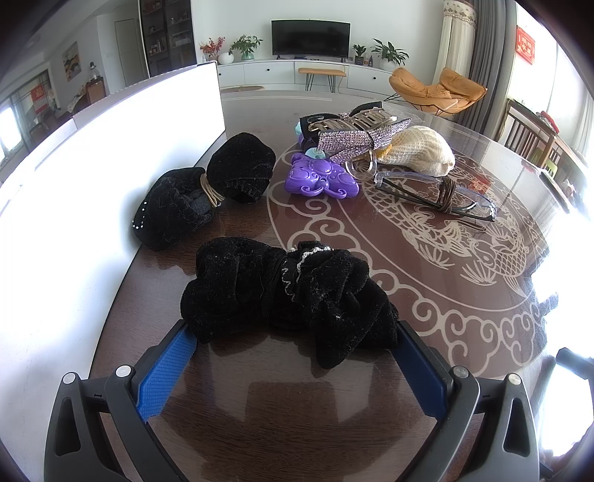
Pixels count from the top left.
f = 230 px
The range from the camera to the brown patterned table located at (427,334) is 4.4 in.
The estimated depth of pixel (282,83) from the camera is 83.3 in.
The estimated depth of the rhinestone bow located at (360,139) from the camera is 5.9 in.
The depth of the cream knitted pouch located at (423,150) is 7.0 in.
